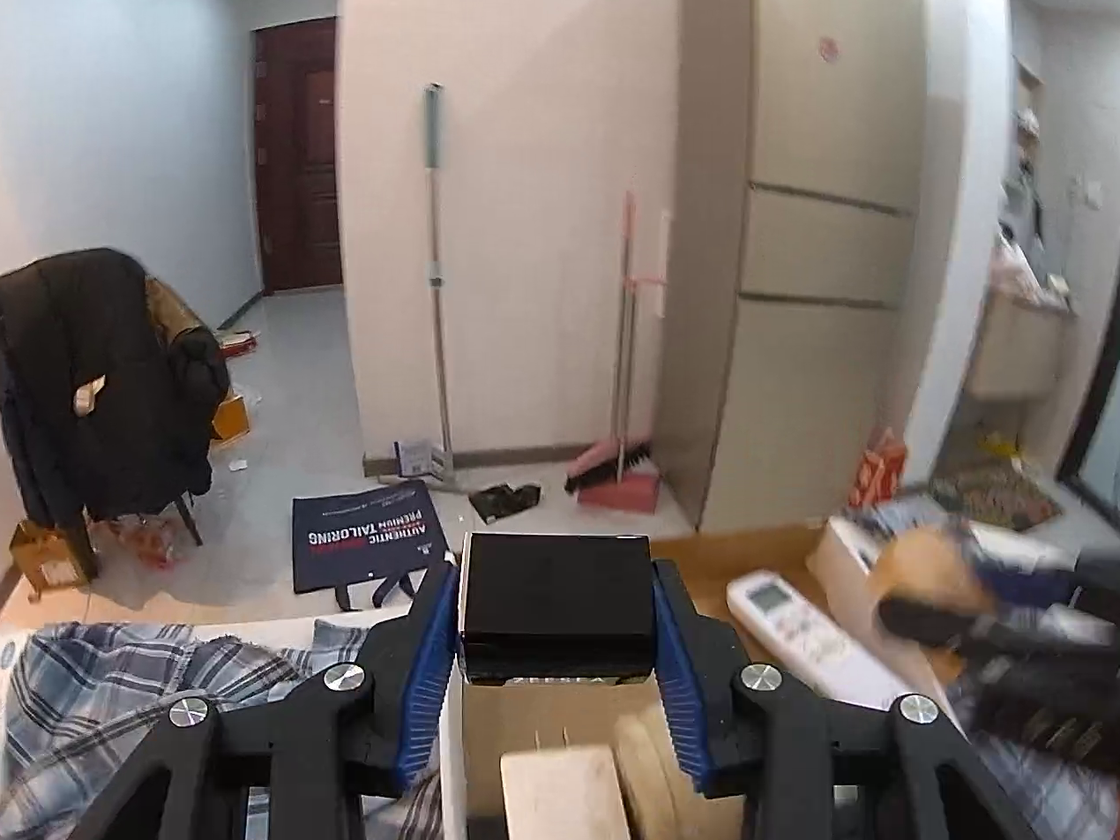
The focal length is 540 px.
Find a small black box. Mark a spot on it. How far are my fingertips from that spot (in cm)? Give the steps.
Where the fingertips would meet: pixel (550, 574), depth ≈ 13.1 cm
Small black box: pixel (549, 603), depth ≈ 10.5 cm
Forward = object depth - fingertip depth = 10.5 - 13.1 = -2.6 cm
Right of the fingertips ≈ 0.0 cm
Down from the fingertips ≈ -0.1 cm
Total distance = sqrt(forward^2 + right^2 + down^2) = sqrt((-2.6)^2 + 0.0^2 + (-0.1)^2) = 2.6 cm
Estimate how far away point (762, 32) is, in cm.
83.1
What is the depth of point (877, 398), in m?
1.329
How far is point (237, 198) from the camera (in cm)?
314.4
